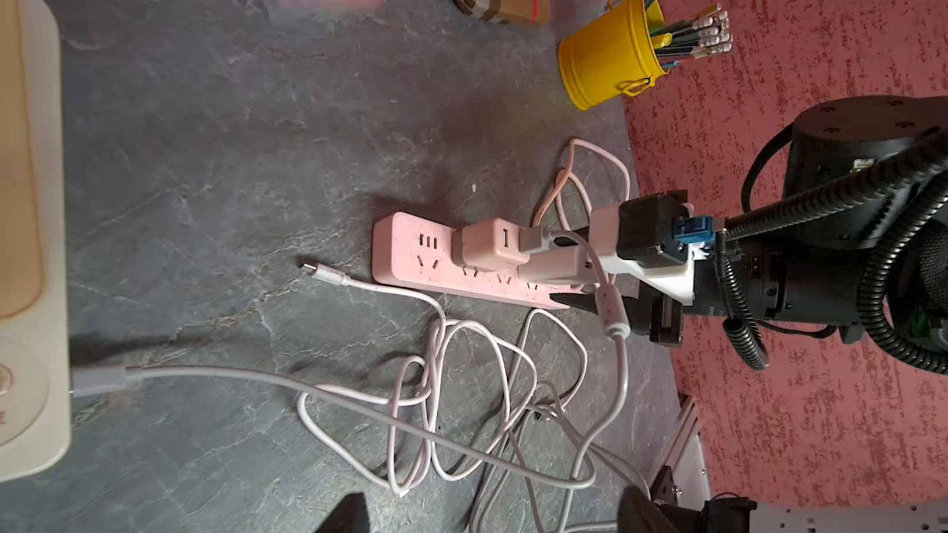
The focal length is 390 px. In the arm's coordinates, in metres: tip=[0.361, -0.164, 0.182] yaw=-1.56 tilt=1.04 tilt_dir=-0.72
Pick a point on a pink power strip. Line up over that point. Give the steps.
Pink power strip: pixel (412, 262)
Spot straight below the gripper: (245, 442)
Error right in the image: about 0.080 m
Error up in the image: about 0.102 m
Image right, in the arm's axes = (cos(yaw), sin(yaw)) = (cos(-1.56), sin(-1.56)) = (0.011, -1.000)
Image up, in the arm's axes = (-sin(yaw), cos(yaw)) = (1.000, 0.011)
Move = error right * image right + error up * image up = 0.080 * (0.011, -1.000) + 0.102 * (1.000, 0.011) = (0.103, -0.079) m
Target = tip + move = (0.361, -0.164) + (0.103, -0.079) = (0.464, -0.243) m
Length of the move = sqrt(0.103^2 + (-0.079)^2) = 0.130 m
Already lined up (within 0.02 m)? 0.130 >= 0.02, so no
